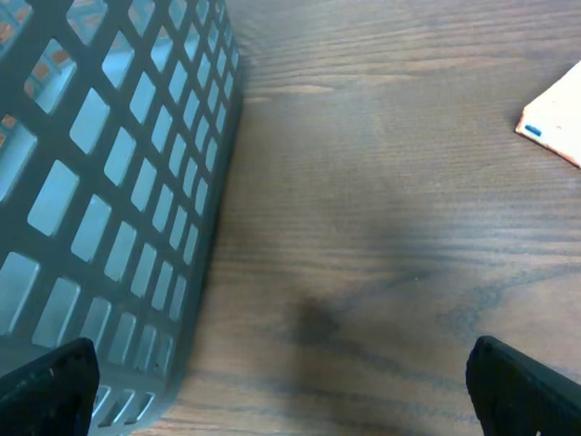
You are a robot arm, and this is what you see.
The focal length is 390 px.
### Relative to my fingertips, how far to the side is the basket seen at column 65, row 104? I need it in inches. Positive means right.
-2.9

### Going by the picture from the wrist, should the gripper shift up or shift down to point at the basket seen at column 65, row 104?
up

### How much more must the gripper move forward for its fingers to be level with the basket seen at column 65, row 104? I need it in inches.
2.7

